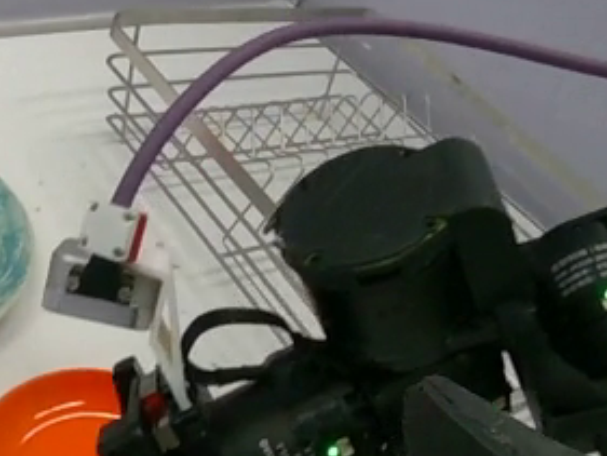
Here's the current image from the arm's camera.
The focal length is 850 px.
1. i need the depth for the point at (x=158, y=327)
0.301 m
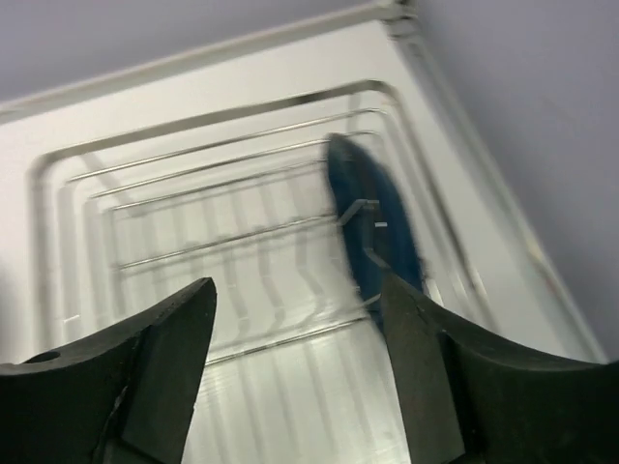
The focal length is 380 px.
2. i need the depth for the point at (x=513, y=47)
0.387 m
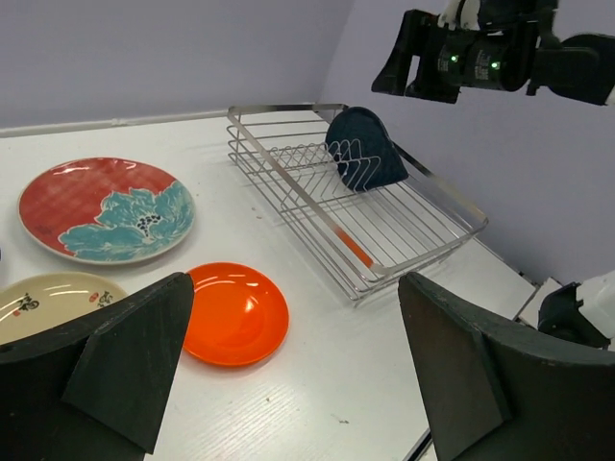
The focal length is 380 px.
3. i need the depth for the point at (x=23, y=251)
0.446 m
